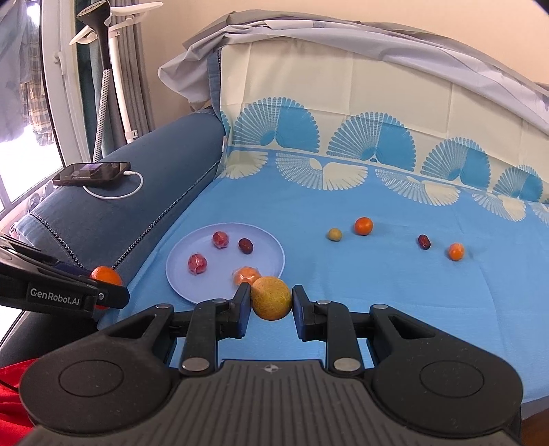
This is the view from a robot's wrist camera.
What is the range offset of point (224, 143) behind the yellow-green fruit seen at (271, 298)? Roughly is fine.
63 centimeters

Along the viewing direction, how far away is the garment steamer pole seen at (103, 89)? Roughly is fine.
63 centimeters

How far away from the viewer does point (145, 124) sit? Roughly is fine.
101 centimeters

Please identify which of point (339, 119) and point (155, 290) is nearest the camera.
point (155, 290)

What depth would a depth sensor at the camera report for point (454, 250)? Roughly is fine.
42 centimeters

